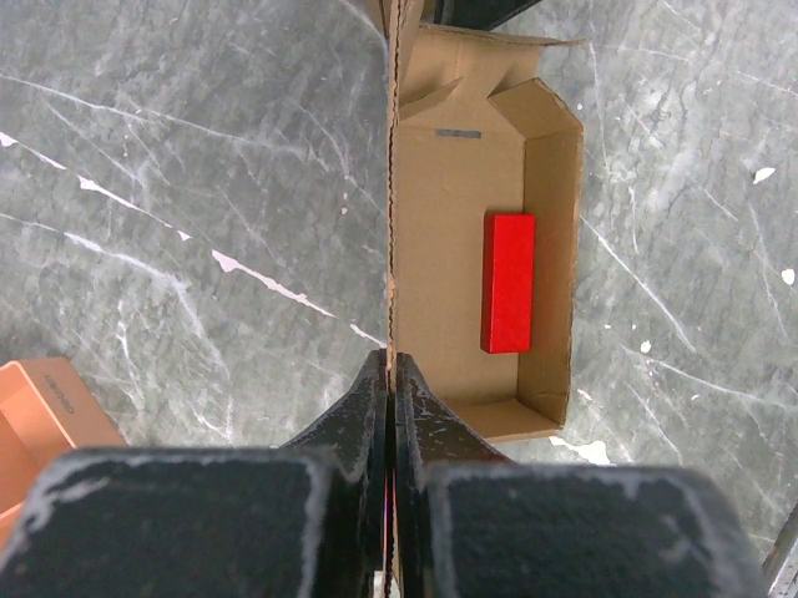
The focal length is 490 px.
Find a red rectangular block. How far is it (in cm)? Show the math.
Pixel: (508, 254)
Opposite edges: (506, 352), (509, 215)
Apparent span = √((509 - 506)² + (352 - 215)²) = 137 px
Physical span ≈ 8.5 cm
Depth = focal length × physical span / apparent span = 490 × 8.5 / 137 = 30.4 cm
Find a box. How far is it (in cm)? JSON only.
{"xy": [43, 391], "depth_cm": 31.1}
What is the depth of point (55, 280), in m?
0.35
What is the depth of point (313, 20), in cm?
35.2
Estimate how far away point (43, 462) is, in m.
0.35
